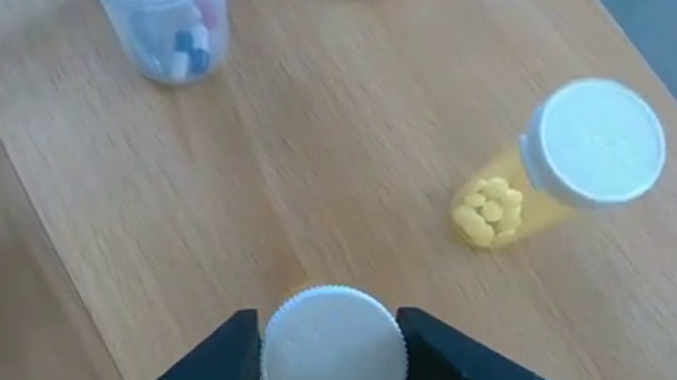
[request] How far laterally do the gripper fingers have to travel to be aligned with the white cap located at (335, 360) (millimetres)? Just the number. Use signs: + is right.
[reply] -2
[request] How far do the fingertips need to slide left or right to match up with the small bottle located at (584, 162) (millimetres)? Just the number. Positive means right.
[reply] 48
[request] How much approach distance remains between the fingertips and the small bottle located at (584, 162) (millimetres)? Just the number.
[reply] 10
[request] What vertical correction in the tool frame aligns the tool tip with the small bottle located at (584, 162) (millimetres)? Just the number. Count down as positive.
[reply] -32
